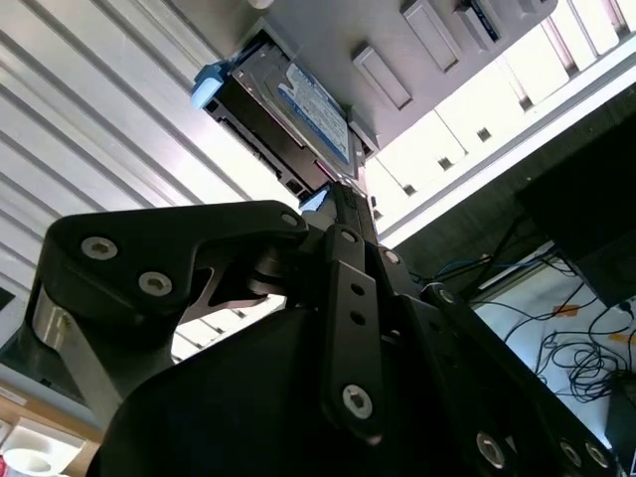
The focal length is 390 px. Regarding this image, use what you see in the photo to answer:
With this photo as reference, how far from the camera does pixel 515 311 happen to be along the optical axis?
4.418ft

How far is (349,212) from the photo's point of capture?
143 mm

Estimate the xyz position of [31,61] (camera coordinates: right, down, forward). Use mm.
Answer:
(-232, -142, 316)

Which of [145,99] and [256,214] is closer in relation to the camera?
[256,214]

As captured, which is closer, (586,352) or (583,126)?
(583,126)

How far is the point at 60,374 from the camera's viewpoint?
0.082 meters

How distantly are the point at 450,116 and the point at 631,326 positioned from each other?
152.7cm

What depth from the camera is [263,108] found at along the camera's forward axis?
180 mm

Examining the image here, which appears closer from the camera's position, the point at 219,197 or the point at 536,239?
the point at 219,197

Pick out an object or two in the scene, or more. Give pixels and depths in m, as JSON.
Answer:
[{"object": "disk", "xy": [297, 108], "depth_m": 0.213}]

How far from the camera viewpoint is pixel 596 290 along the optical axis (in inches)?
39.29

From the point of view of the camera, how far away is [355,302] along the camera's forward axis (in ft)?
0.293

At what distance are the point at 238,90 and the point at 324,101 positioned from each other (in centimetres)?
11.3

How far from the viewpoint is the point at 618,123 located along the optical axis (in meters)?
1.114

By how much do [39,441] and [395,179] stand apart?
74.2 centimetres

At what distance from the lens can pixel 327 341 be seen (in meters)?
0.076

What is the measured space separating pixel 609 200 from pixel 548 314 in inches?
20.40

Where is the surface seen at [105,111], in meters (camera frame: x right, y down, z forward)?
(-0.182, -0.107, 0.336)
